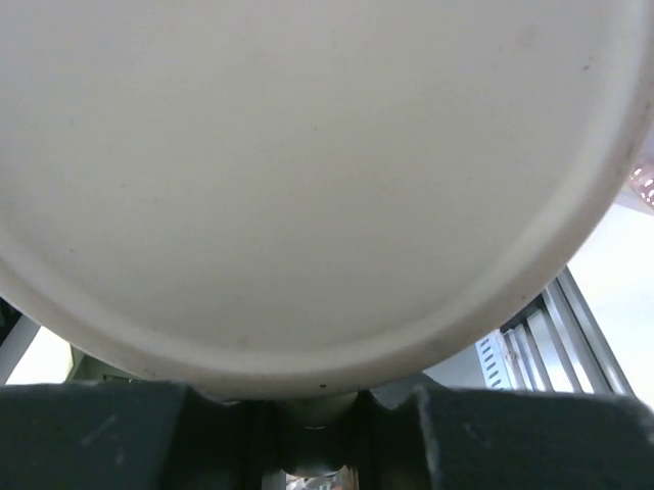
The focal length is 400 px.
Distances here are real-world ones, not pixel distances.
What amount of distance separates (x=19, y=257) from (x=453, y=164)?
0.248 ft

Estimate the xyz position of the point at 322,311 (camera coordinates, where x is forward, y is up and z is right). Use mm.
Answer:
(69, -11, -1)

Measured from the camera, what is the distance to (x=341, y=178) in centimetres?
6.8

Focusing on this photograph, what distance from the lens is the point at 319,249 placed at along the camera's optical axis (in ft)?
0.224

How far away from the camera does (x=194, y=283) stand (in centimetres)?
6.9

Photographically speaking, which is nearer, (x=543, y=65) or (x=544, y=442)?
(x=544, y=442)

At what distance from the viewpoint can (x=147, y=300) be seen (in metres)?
0.069

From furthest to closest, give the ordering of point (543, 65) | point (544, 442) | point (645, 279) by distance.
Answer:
point (645, 279), point (543, 65), point (544, 442)

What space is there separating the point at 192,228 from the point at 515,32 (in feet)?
0.206

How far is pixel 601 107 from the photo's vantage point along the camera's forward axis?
0.066 metres

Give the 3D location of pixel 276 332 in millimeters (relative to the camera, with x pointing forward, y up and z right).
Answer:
(69, -14, -9)

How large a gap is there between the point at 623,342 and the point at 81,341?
1.332ft

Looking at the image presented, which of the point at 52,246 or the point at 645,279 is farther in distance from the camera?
the point at 645,279

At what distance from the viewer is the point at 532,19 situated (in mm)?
65

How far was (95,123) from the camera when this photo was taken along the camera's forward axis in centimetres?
6.9

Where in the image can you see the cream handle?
(317, 419)

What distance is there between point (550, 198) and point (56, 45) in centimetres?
8.8

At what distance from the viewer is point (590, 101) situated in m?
0.066
